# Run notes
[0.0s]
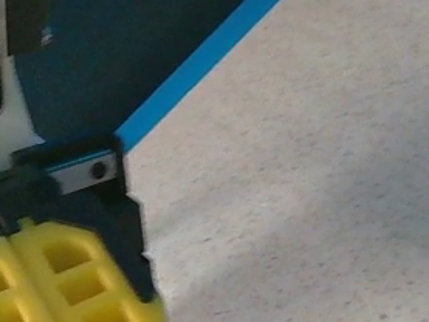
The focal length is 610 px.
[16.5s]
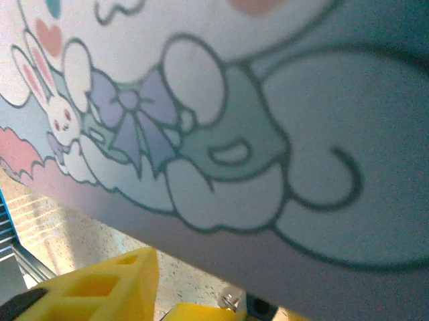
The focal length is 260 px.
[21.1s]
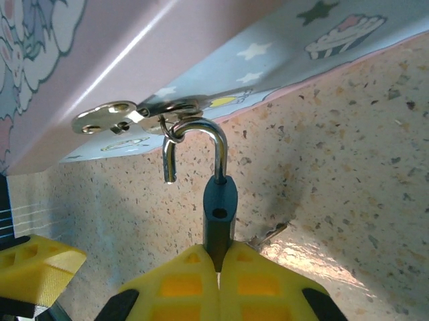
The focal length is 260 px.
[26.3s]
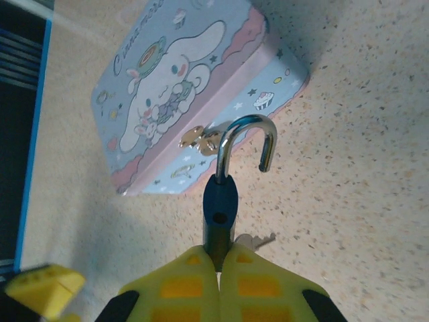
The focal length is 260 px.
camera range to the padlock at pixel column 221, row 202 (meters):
0.08
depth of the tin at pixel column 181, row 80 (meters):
0.19
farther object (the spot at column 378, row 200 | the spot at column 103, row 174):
spot at column 103, row 174
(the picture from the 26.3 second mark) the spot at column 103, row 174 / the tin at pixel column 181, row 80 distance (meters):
0.26
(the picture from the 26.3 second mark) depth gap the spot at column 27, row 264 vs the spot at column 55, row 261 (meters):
0.08
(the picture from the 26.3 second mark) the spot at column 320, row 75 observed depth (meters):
0.20
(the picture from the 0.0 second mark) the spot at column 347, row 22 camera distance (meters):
0.61
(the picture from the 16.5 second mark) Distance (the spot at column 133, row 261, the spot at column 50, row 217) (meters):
0.31
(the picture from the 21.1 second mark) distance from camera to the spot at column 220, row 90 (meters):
0.07
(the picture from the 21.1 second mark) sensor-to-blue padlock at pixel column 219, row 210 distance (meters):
0.08
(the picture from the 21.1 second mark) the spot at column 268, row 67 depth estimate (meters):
0.07
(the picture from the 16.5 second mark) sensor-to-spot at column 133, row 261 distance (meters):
0.08
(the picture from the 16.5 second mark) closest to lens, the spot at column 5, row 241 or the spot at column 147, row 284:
spot at column 147, row 284
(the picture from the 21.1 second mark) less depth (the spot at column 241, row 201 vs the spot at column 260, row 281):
spot at column 260, row 281
